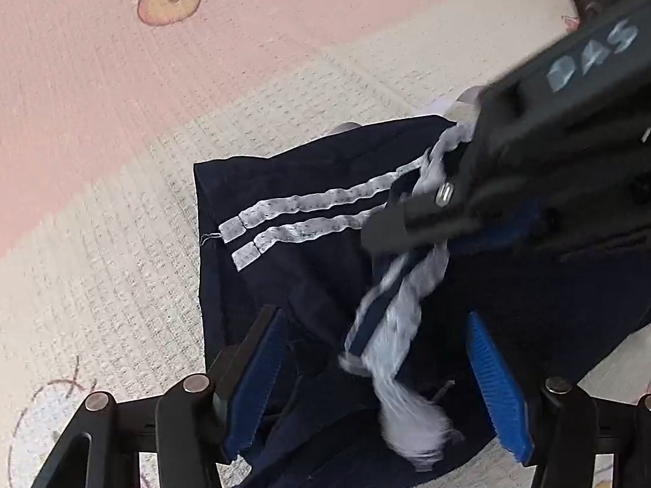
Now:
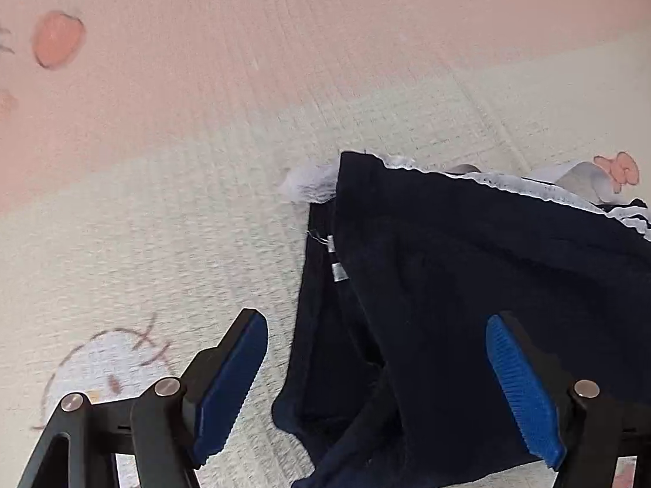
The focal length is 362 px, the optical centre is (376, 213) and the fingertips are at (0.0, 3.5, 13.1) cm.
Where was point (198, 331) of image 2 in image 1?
[118, 363]
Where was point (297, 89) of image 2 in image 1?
[175, 113]
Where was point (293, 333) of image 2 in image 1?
[204, 339]
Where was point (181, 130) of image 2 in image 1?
[80, 181]
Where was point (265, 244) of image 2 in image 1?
[162, 257]
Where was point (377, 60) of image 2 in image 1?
[247, 64]
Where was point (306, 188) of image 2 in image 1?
[193, 194]
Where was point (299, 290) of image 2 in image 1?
[200, 294]
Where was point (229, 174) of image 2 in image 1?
[123, 204]
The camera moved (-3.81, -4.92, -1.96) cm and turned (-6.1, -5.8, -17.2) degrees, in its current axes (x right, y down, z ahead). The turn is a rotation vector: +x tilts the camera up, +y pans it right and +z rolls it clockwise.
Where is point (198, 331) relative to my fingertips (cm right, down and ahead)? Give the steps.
Match in image 1: (118, 363)
Lens distortion: noticeable, but triangulation still works here
With the camera's turn undone = (118, 363) rotated by (6.1, 5.8, 17.2) degrees = (151, 243)
Disparity in y = 243 − 331 = -88 px
Pixels from centre = 243 − 213 = 30 px
Depth = (focal length × move down − pixels from centre × move ahead) / disparity = (362 × (-4.92) − 30 × (-1.96)) / (-88) = (-1781.04 − (-58.8)) / (-88) = -1722.24 / (-88) = 19.6 cm
Right of the camera ≈ -11.1 cm
Down from the camera ≈ 7.3 cm
Offset = (right, down, depth) − fingertips = (-11.1, 7.3, 19.6) − (0.0, 3.5, 13.1) = (-11.1, 3.8, 6.5) cm
Is that point where the fingertips would close? no
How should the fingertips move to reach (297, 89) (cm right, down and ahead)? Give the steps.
Match in image 1: (175, 113)
Lens distortion: too large to triangulate
Depth by eye ≈ 27.2 cm
Right of the camera ≈ -6.3 cm
Down from the camera ≈ -9.9 cm
Offset = (right, down, depth) − fingertips = (-6.3, -9.9, 27.2) − (0.0, 3.5, 13.1) = (-6.3, -13.4, 14.1) cm
Is that point where the fingertips would close? no
